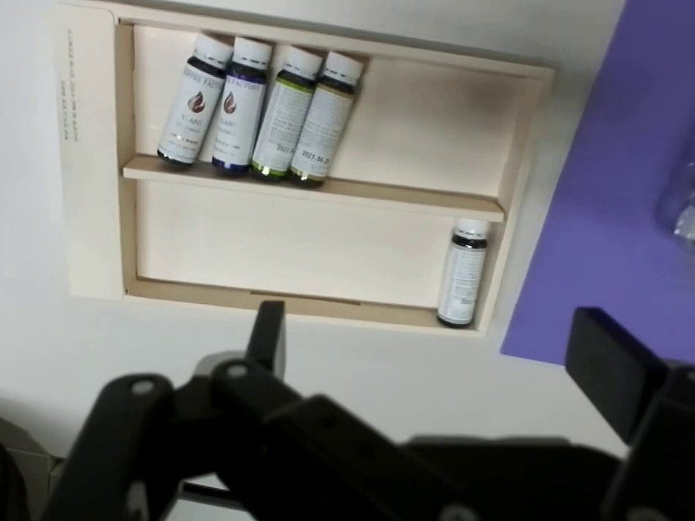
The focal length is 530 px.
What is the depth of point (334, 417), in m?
0.093
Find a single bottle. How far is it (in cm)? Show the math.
Position in the image: (463, 278)
Edges: (453, 326), (472, 220)
Size in the image = √((472 − 453)² + (326 − 220)²) = 108 px
True size ≈ 7.7 cm
Depth = focal length × true size ÷ size in the image = 530 × 7.7 ÷ 108 = 37.8 cm
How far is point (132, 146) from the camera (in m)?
0.342
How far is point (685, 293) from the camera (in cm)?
39.0
